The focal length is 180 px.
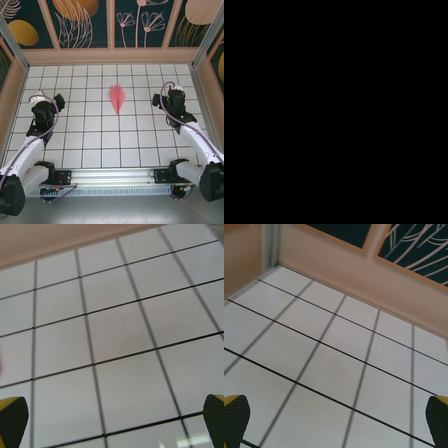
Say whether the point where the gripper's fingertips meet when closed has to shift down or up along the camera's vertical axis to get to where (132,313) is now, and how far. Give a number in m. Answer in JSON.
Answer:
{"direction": "up", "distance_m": 0.075}

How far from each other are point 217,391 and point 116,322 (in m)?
0.181

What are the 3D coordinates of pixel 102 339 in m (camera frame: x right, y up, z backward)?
(-0.016, -0.006, -0.307)

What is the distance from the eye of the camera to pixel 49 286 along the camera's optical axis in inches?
15.37

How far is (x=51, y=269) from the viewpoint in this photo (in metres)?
0.416

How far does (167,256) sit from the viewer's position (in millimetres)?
378

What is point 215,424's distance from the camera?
0.083 meters

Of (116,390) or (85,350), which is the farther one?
(85,350)

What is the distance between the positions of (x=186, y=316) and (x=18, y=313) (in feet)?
1.034

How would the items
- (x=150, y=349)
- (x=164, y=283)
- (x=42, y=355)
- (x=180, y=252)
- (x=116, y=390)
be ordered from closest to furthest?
(x=116, y=390) → (x=150, y=349) → (x=42, y=355) → (x=164, y=283) → (x=180, y=252)

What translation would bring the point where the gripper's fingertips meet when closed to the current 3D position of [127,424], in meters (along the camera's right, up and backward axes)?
(0.018, -0.080, -0.145)

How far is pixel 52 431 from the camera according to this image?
0.248 meters

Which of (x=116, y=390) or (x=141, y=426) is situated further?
(x=116, y=390)

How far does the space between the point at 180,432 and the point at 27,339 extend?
0.933 feet

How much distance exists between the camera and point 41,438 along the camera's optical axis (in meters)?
0.245

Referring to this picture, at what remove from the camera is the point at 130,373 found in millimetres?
271

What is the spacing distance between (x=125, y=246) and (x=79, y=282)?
0.137 metres

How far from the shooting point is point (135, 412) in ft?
0.799

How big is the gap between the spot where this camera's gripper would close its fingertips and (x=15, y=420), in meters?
0.047

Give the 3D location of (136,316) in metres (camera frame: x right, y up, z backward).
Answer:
(0.042, 0.033, -0.318)

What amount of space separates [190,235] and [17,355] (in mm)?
427

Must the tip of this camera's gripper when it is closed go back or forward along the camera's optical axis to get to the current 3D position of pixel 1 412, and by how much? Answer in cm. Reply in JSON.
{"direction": "back", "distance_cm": 1.9}

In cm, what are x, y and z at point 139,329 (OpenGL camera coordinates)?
(4.5, 1.0, -30.5)

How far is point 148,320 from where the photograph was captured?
31.0 centimetres

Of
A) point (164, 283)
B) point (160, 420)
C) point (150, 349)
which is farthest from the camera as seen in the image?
point (164, 283)

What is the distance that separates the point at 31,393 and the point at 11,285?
10.29 inches
